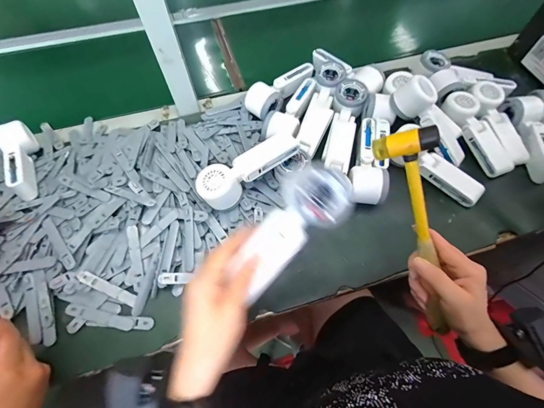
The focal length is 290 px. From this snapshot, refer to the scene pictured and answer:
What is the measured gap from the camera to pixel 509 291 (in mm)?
632

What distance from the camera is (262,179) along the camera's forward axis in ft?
1.580

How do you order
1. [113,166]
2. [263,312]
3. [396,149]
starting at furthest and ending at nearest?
[113,166] → [263,312] → [396,149]

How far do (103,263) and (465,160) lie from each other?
2.032 feet

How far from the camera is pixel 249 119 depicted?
0.552 metres

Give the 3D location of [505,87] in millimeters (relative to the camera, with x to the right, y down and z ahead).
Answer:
(445, -222, 550)

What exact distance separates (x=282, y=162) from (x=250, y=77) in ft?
5.175

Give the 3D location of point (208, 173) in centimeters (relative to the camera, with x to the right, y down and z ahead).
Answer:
(-9.4, -4.5, 42.4)

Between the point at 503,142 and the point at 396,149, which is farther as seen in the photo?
the point at 503,142

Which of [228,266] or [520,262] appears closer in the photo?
[228,266]

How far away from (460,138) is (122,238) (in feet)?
1.945

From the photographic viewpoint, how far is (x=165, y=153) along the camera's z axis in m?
0.495

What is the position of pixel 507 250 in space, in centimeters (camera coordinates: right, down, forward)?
(51.8, 10.3, 63.6)

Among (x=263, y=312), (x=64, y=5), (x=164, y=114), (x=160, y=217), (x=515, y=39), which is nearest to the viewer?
(x=263, y=312)

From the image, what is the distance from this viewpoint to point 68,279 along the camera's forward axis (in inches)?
16.10

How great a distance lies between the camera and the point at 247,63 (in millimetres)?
1786

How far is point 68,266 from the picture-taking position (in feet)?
1.338

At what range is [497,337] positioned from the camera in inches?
12.81

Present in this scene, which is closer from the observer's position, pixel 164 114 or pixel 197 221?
pixel 197 221

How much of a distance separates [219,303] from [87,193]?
1.083ft

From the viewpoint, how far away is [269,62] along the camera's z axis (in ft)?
5.780

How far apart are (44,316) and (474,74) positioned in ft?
2.781

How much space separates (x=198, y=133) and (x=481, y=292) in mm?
472
